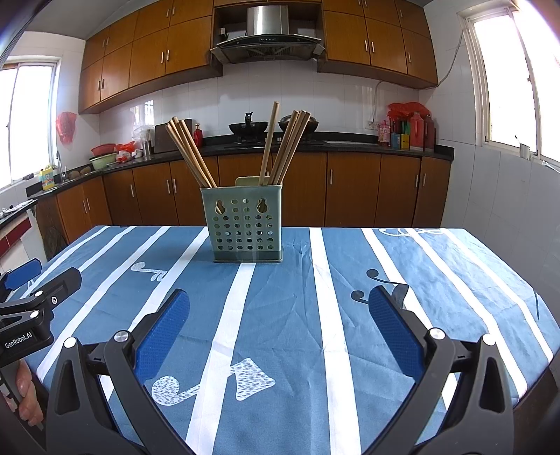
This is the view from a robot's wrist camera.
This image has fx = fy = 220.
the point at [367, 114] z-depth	5.8 ft
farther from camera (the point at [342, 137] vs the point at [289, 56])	the point at [342, 137]
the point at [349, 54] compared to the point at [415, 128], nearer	the point at [349, 54]
